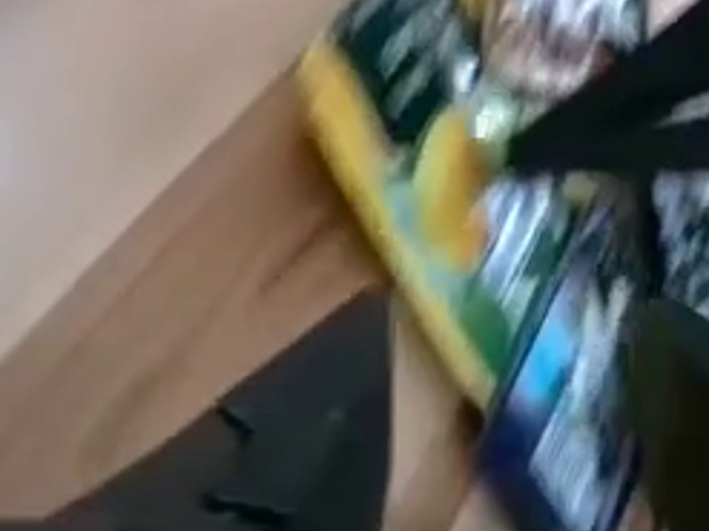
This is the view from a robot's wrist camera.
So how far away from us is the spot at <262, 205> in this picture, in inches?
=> It's about 5.9 inches away.
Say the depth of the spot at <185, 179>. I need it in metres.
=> 0.141 metres from the camera.
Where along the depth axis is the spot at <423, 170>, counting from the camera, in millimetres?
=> It's roughly 175 millimetres from the lens.
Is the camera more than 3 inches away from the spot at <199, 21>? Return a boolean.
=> true
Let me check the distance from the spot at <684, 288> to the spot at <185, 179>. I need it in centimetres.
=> About 16.0 centimetres.
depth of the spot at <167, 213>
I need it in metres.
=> Somewhere near 0.139 metres.
